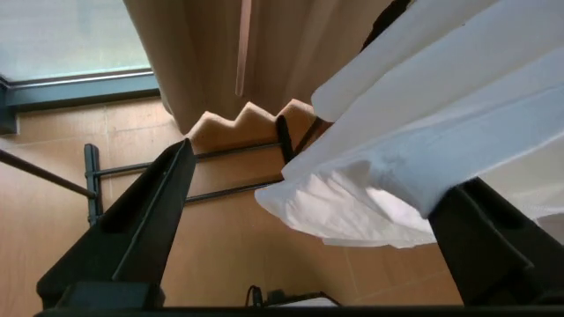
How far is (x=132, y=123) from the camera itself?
118.8cm

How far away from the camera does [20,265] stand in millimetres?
962

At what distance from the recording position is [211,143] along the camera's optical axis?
3.991 feet

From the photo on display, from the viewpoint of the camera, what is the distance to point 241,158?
3.982 feet

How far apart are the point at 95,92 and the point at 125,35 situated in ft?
0.93

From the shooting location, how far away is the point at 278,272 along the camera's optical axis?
1.09 meters

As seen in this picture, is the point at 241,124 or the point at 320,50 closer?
the point at 320,50

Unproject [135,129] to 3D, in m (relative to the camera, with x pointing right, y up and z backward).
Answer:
(-0.580, 0.118, -1.183)

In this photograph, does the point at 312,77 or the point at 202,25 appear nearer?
the point at 202,25

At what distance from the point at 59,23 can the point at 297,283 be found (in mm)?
1191

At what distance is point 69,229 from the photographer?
3.353ft

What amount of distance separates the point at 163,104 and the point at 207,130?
201 mm

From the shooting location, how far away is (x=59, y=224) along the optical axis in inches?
40.22

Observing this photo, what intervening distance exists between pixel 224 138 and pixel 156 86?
35.0 cm

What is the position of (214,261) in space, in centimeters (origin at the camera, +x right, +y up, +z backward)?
(-23.2, -38.6, -107.0)

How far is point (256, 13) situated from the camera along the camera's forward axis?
738 mm

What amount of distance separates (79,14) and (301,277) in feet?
3.82

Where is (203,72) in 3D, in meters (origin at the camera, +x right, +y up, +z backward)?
(-0.237, 0.273, -0.928)

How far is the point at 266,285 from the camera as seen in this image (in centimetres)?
107.1

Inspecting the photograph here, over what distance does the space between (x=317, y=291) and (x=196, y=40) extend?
0.96 metres
